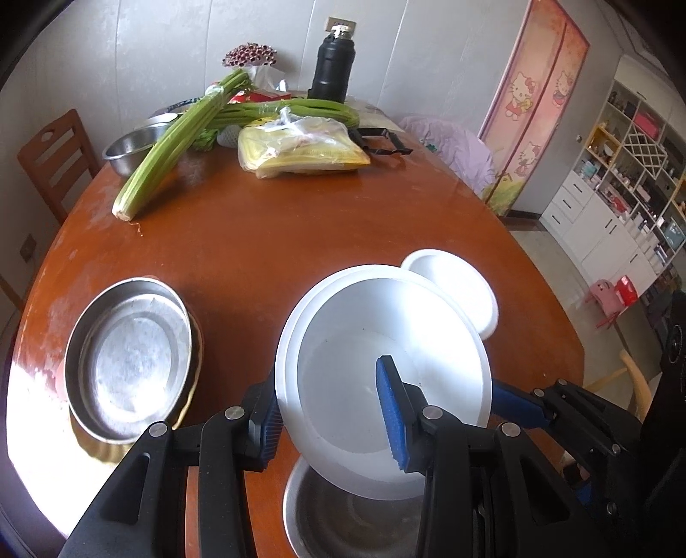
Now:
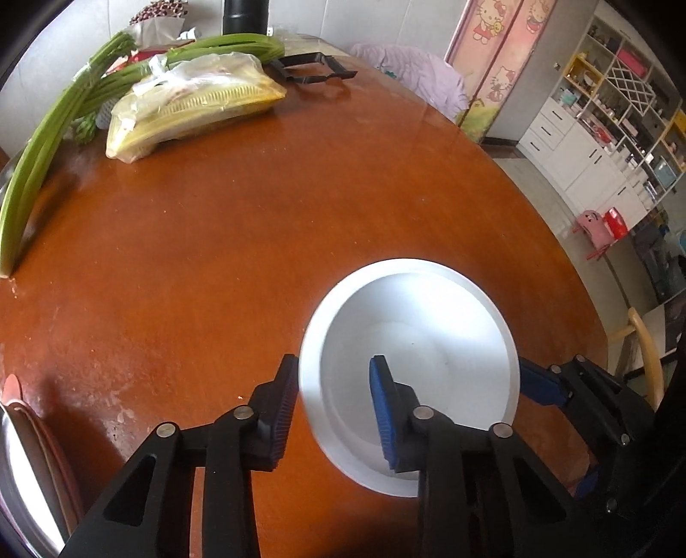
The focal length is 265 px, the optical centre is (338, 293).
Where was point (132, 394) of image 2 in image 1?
[272, 305]
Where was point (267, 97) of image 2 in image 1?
[359, 161]
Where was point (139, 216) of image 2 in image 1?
[276, 213]
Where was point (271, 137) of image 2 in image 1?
[359, 189]
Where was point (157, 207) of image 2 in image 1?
[290, 212]
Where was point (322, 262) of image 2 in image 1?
[394, 261]
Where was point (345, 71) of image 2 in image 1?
[404, 148]
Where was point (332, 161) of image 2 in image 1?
[397, 211]
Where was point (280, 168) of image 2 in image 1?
[367, 209]
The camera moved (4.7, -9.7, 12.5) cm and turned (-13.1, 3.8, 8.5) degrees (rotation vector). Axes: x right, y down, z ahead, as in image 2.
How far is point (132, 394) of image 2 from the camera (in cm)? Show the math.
In image 1: (272, 305)
Lens distortion: too large to triangulate
Estimated depth ≈ 11.9 cm
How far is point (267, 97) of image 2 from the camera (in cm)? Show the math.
In image 1: (359, 161)
Lens distortion: too large to triangulate
Estimated depth ≈ 22.2 cm
